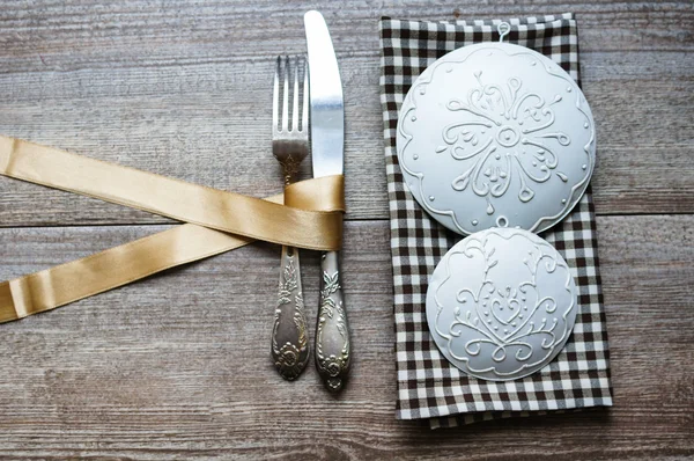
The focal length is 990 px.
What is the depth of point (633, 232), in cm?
58.9
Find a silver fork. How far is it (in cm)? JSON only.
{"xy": [289, 272], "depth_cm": 57.0}
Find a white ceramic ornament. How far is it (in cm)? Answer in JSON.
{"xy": [496, 140], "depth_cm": 55.5}
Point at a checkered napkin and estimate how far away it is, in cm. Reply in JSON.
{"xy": [436, 240], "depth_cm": 57.5}
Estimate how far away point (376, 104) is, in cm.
59.5
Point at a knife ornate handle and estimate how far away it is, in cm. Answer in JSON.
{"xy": [332, 327], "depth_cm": 56.5}
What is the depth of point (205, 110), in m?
0.59
